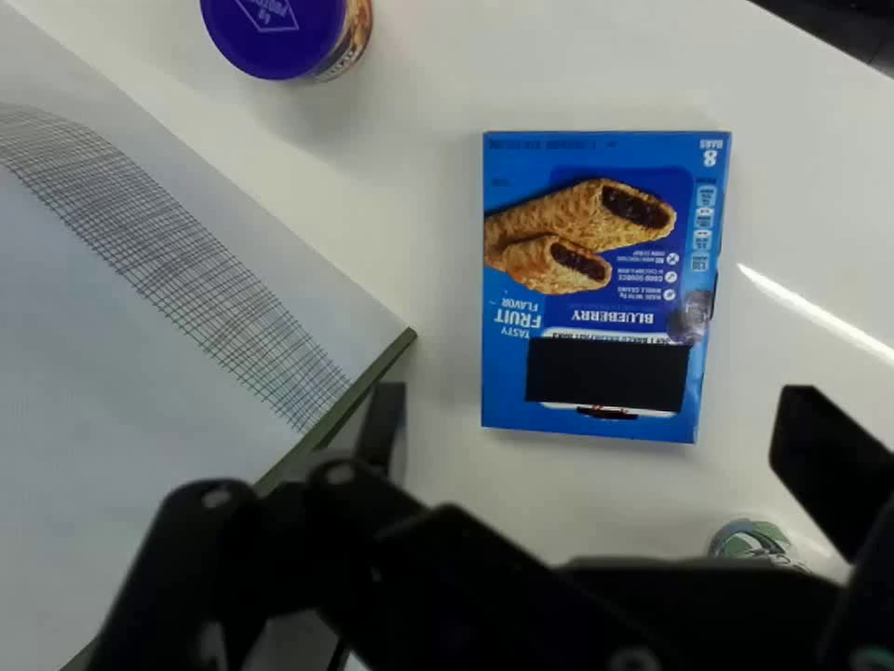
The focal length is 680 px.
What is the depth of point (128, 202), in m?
0.387
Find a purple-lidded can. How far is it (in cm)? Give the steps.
Position in the image: (283, 34)
Edges: (212, 41), (368, 41)
Span in the image = 368 - 212 = 156 px
Real span: about 9.4 cm
Distance from the camera = focal length * real span / span in the image = 680 * 9.4 / 156 = 41.0 cm
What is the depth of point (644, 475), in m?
0.504
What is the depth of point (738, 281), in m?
0.450
